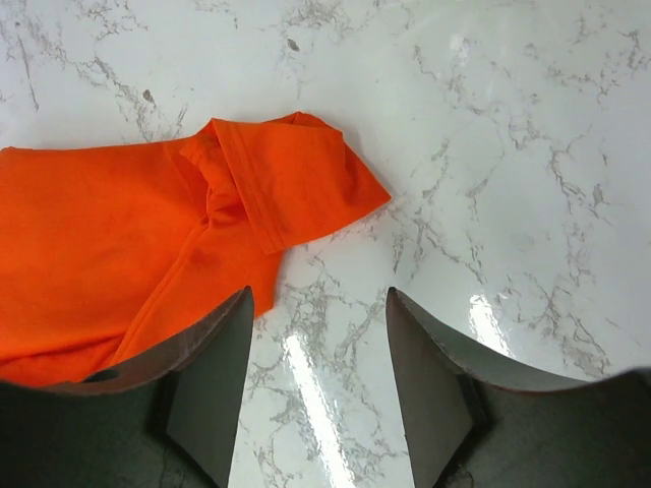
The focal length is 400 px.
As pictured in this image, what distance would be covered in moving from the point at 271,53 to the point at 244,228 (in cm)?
14.0

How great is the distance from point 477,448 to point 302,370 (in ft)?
0.697

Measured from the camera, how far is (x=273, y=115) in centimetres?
29.2

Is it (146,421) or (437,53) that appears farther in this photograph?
(437,53)

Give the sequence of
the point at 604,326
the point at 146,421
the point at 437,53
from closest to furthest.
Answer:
the point at 146,421 < the point at 604,326 < the point at 437,53

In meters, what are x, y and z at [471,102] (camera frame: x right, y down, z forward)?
(0.095, -0.092, 0.255)

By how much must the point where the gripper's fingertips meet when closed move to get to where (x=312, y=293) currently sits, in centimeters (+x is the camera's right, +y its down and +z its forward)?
(-0.5, 1.2, 12.0)

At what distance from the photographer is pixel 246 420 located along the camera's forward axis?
27.2 centimetres

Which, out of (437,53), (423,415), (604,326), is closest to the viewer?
(423,415)

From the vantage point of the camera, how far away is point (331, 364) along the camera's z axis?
10.25 inches

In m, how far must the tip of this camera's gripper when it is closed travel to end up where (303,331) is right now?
0.125

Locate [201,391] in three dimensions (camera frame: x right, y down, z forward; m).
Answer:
(-0.027, 0.032, 0.087)

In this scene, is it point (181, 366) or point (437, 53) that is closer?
point (181, 366)

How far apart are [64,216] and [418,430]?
292 millimetres

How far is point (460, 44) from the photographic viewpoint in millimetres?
261

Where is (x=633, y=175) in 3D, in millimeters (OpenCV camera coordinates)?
(178, -40, 225)

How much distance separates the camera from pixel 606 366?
0.219m

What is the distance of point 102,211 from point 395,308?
23.7 centimetres

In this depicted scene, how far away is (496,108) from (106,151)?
0.273 metres

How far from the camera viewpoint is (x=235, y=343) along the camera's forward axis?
0.389 feet

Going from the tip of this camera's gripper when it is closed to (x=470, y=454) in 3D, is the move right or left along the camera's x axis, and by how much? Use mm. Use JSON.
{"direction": "right", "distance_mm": 26}

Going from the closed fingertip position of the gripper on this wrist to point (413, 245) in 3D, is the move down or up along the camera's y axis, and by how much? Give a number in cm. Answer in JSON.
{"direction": "up", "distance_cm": 2.0}

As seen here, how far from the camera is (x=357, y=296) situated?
26.1 cm

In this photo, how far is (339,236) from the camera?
0.269 m

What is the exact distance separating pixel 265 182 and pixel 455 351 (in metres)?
0.192

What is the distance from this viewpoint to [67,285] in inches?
11.57

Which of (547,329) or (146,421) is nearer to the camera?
(146,421)
